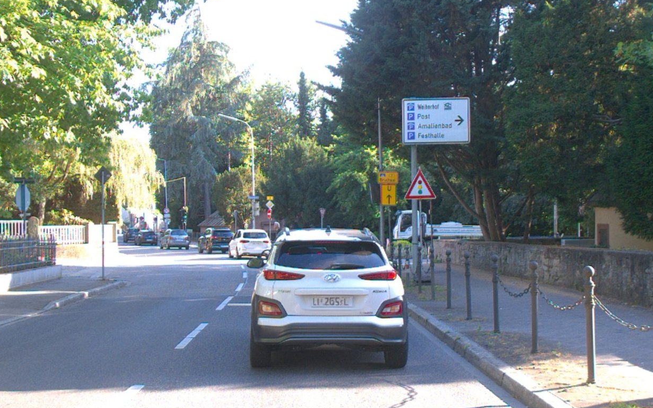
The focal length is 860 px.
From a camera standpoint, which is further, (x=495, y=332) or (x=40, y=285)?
(x=40, y=285)

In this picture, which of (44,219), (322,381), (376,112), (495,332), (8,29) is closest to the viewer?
(322,381)

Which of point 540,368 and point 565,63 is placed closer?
point 540,368

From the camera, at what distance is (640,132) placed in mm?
20272

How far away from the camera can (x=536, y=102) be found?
919 inches

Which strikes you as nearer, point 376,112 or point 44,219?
point 376,112

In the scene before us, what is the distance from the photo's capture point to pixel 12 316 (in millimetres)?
16718

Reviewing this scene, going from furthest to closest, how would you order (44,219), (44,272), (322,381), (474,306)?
(44,219), (44,272), (474,306), (322,381)

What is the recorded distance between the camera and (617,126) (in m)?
21.5

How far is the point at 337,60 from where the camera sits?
110 feet

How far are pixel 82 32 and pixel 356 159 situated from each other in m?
48.3

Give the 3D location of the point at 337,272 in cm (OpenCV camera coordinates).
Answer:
(12, 71, 931)

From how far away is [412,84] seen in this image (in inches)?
1130

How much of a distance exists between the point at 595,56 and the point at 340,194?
44.8 m

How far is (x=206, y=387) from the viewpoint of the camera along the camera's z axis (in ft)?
28.0

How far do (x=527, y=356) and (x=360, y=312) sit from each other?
6.80ft

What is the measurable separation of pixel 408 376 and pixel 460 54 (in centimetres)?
2317

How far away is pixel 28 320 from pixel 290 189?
54.1m

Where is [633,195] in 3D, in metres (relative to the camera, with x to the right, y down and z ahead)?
(7.47, -0.19, 20.98)

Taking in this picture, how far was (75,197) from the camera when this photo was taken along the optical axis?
48.8 m

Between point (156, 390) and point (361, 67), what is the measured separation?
22284 mm

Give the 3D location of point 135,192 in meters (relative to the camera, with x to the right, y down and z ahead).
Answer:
(-9.99, -0.57, 44.73)

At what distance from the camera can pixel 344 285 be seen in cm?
926
